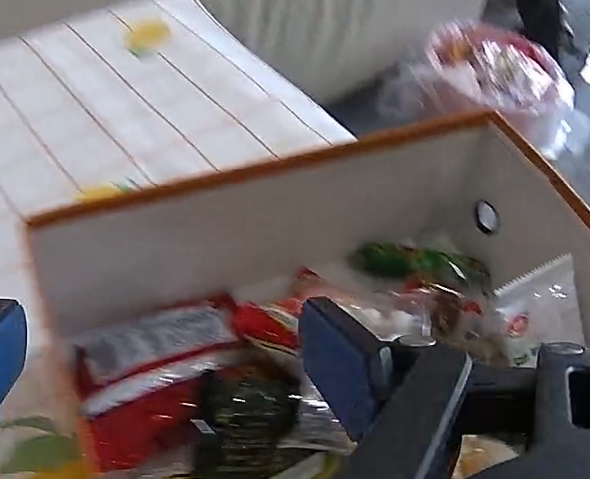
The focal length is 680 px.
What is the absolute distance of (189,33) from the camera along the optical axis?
2.074 feet

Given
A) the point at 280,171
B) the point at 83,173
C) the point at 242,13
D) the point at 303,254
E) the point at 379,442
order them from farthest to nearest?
the point at 242,13, the point at 83,173, the point at 303,254, the point at 280,171, the point at 379,442

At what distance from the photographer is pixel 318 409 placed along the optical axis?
1.001 feet

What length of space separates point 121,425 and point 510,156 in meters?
0.281

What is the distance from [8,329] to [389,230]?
0.360 metres

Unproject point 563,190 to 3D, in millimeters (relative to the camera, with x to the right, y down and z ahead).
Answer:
(162, -25, 382)

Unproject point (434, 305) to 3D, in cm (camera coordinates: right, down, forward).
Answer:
(8.7, 4.1, 41.0)

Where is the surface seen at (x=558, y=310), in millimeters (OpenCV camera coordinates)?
(151, 43, 363)

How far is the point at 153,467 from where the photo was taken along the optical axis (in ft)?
1.058

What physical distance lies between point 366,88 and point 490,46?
0.212m

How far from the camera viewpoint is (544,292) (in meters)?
0.361

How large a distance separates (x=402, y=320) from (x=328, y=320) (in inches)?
8.77

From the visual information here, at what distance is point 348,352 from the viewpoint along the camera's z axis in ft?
0.405

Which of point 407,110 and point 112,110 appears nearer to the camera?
point 112,110

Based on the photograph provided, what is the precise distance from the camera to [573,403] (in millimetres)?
93

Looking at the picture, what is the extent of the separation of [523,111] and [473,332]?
609mm

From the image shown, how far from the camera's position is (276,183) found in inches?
14.39

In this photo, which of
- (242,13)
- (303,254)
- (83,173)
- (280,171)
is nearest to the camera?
(280,171)

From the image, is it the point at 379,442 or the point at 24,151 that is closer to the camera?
the point at 379,442

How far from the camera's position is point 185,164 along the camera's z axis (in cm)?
50.8

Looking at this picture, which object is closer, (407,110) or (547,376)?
(547,376)

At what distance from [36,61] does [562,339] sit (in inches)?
19.30

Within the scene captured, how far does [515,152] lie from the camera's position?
1.345 ft
